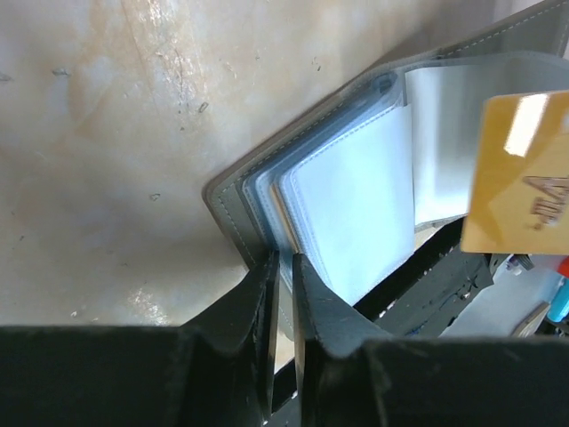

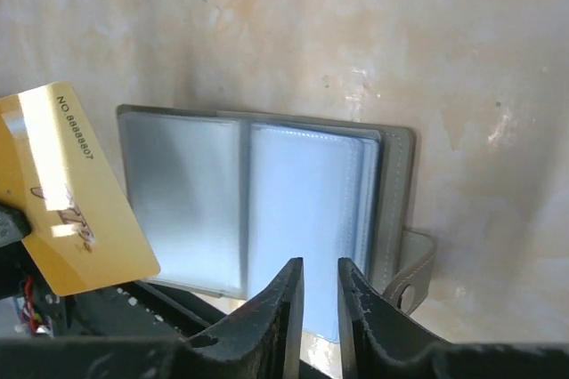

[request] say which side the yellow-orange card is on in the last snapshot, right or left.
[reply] left
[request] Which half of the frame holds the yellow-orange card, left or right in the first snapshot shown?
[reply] right
